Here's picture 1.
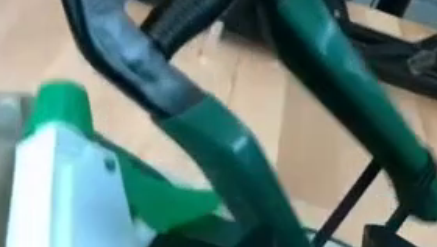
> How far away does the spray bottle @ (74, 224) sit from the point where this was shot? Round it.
around 5 inches
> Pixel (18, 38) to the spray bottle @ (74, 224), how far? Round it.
around 13 inches
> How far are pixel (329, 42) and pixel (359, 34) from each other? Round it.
around 18 inches
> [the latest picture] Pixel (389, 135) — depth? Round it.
around 5 inches
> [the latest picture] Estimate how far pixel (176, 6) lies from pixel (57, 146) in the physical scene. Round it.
around 2 inches
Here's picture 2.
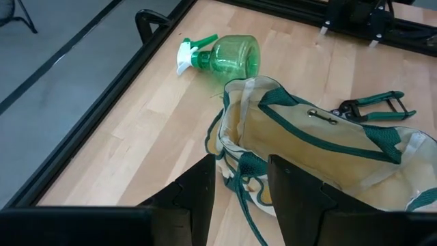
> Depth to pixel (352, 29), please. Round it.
around 18 inches
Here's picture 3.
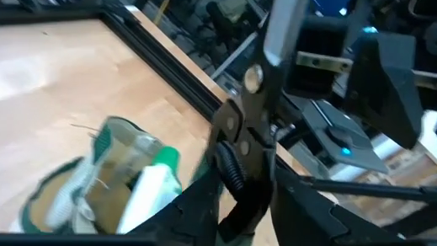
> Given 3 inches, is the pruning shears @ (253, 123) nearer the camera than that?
nope
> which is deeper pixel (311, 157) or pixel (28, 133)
pixel (311, 157)
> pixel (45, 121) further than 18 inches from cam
nope
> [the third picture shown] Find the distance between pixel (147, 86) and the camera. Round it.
around 19 inches
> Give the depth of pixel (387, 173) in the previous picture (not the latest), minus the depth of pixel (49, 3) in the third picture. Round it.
-7 inches
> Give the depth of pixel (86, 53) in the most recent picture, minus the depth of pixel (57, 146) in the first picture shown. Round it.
12 inches
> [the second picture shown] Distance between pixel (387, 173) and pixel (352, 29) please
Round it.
around 14 inches
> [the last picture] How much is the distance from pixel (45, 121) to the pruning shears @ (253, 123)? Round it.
around 11 inches
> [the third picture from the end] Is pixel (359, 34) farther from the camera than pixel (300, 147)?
yep
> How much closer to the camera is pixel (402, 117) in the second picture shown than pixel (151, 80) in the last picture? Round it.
5 inches
